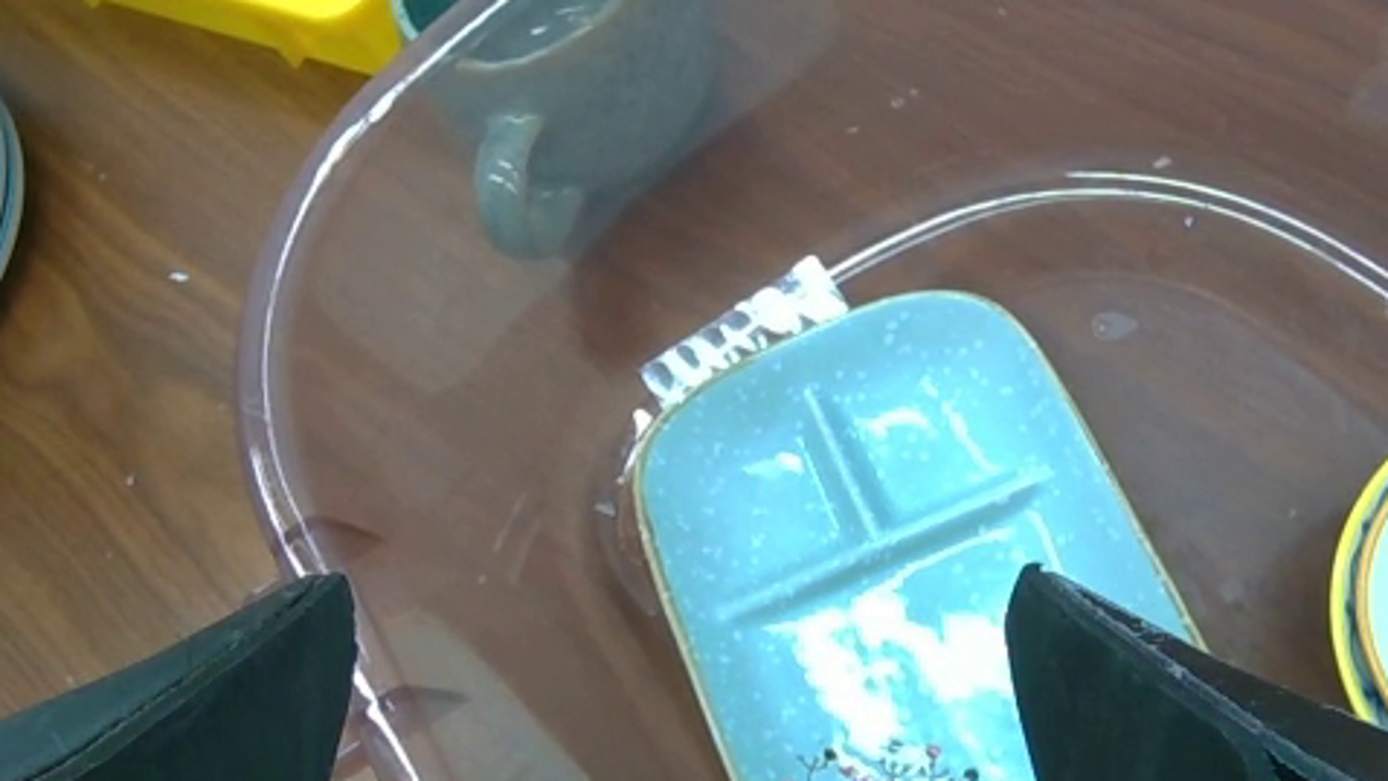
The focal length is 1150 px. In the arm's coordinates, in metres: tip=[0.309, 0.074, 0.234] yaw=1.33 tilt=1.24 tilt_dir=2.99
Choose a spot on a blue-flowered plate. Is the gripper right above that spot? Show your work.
Blue-flowered plate: pixel (849, 497)
Where the gripper would land: (844, 756)
Offset right in the image ~ 0.005 m
Offset up in the image ~ 0.080 m
Image right, in the arm's axes = (cos(yaw), sin(yaw)) = (cos(1.33), sin(1.33)) = (0.238, 0.971)
Image up, in the arm's axes = (-sin(yaw), cos(yaw)) = (-0.971, 0.238)
Move = offset right * image right + offset up * image up = 0.005 * (0.238, 0.971) + 0.080 * (-0.971, 0.238) = (-0.076, 0.024) m
Target = tip + move = (0.309, 0.074) + (-0.076, 0.024) = (0.233, 0.098) m
Distance to move = sqrt((-0.076)**2 + 0.024**2) = 0.080 m
Lined up (within 0.02 m)? 0.080 >= 0.02, so no
